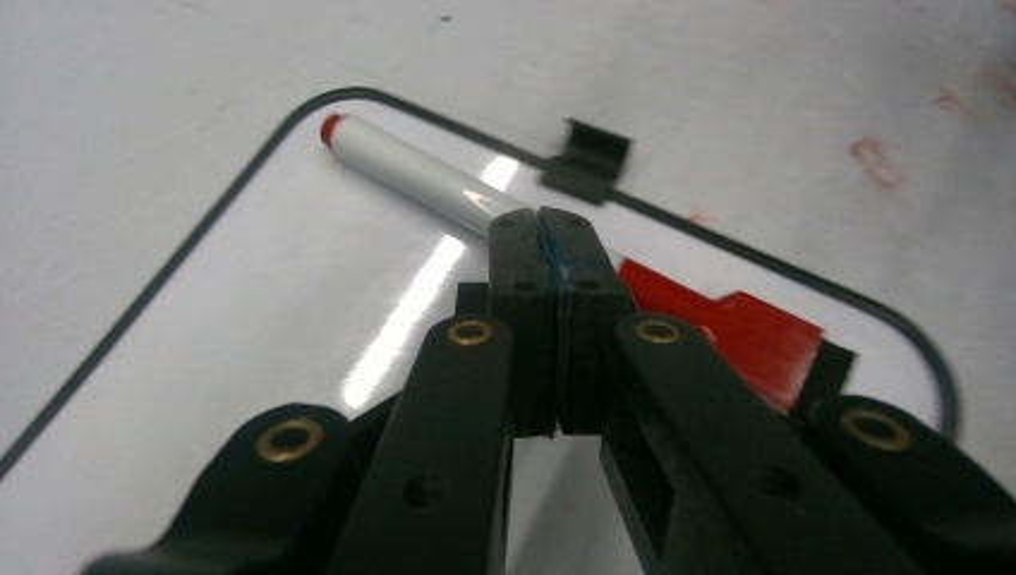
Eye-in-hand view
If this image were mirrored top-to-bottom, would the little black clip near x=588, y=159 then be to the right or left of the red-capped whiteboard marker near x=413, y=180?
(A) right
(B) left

A

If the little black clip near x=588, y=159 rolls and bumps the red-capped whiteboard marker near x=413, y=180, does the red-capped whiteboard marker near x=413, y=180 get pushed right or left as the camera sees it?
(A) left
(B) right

A

